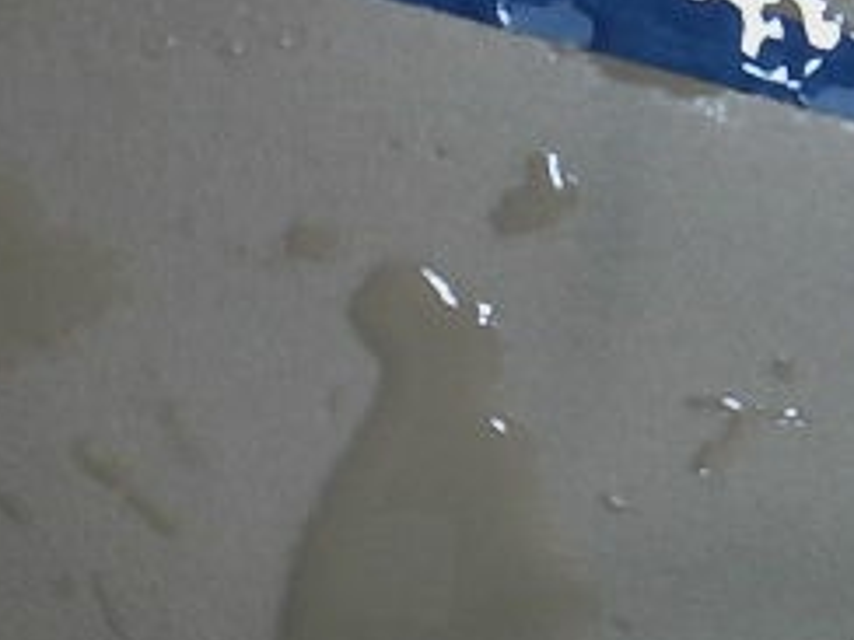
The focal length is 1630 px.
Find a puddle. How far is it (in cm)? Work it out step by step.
Position in the image: (446, 606)
Opposite edges: (288, 593), (567, 566)
Size in pixels = √((567 - 288)² + (593 - 566)²) = 280 px
True size ≈ 3.1 cm
Distance from the camera = focal length · true size / size in pixels = 1630 · 3.1 / 280 = 18.0 cm
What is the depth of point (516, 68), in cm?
18.3
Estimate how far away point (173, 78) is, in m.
0.177
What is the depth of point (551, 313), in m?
0.182
